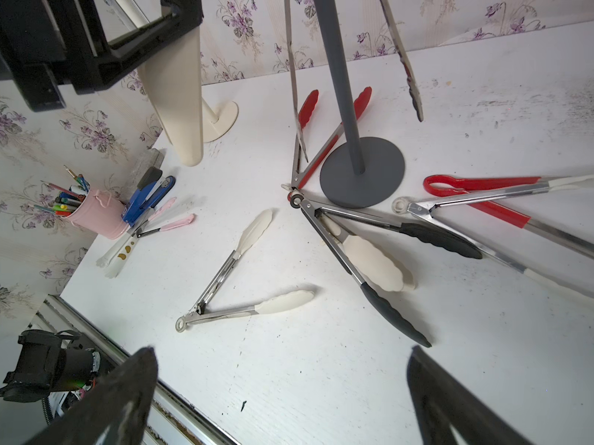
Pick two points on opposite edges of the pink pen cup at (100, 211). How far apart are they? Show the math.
Physical size: about 9.6 cm
Edge pixels: (93, 231), (108, 192)
Size in pixels = sqrt((108 - 93)^2 + (231 - 192)^2) = 42 px
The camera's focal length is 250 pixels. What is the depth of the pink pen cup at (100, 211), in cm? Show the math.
Distance = focal length * physical size / size in pixels = 250 * 9.6 / 42 = 57.1 cm
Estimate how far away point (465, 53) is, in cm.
45.2
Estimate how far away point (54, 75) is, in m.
0.117
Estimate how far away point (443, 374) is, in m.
0.078
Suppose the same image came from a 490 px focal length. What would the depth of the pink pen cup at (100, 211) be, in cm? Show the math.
Distance = focal length * physical size / size in pixels = 490 * 9.6 / 42 = 112.0 cm
